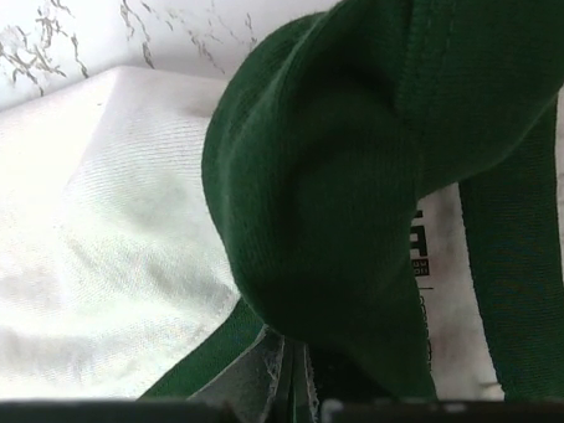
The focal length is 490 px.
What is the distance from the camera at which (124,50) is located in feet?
0.484

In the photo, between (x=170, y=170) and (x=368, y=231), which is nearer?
(x=368, y=231)

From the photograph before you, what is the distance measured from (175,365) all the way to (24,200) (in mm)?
74

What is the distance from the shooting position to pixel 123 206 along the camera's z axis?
0.145m

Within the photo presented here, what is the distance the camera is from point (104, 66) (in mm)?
150

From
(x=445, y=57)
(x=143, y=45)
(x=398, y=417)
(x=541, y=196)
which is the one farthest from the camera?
(x=143, y=45)

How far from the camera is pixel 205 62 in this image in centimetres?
14.2

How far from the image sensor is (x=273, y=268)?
94 millimetres

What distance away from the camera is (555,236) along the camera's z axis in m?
0.125

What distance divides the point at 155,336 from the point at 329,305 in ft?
0.266

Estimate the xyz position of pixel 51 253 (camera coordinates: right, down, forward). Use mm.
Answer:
(-77, 14, 164)

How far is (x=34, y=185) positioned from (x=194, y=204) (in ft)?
0.195

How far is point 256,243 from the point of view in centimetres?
9.2

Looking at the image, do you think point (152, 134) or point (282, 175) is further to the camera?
point (152, 134)

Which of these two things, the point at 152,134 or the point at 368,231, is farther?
the point at 152,134

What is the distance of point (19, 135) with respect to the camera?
0.158m

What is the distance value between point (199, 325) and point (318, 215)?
78 millimetres

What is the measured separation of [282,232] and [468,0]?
0.051 meters

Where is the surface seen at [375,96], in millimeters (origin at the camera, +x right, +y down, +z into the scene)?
(17, -21, 91)

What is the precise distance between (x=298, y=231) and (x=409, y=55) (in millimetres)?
37

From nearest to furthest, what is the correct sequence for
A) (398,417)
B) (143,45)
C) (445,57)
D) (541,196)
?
(398,417), (445,57), (541,196), (143,45)

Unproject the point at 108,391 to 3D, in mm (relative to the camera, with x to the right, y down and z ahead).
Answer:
(-62, 64, 171)

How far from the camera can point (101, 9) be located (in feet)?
0.479
